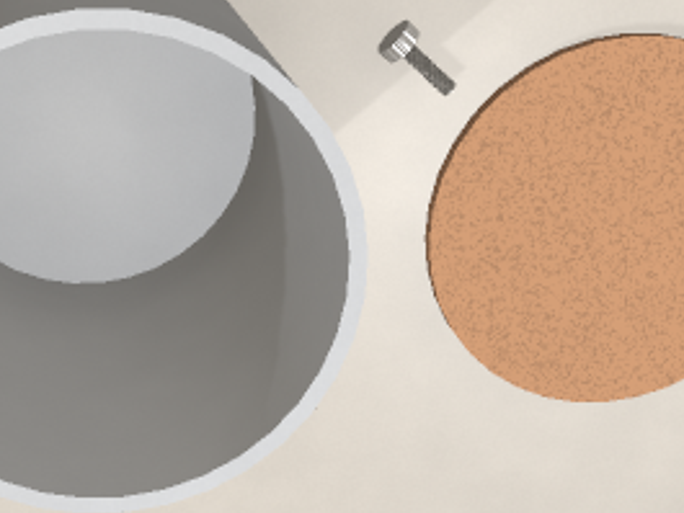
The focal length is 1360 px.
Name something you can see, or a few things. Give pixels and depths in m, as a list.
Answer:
- coaster [615,217]: 0.344 m
- mug [76,212]: 0.315 m
- bolt [414,55]: 0.318 m

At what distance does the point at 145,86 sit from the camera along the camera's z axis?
309 mm

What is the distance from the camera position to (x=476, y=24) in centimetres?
32.5

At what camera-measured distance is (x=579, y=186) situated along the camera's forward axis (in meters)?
0.339

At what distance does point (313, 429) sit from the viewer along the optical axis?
351mm

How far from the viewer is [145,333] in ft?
0.949

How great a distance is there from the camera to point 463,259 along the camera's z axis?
339 mm

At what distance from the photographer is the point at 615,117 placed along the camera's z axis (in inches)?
13.19

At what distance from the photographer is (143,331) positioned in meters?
0.291
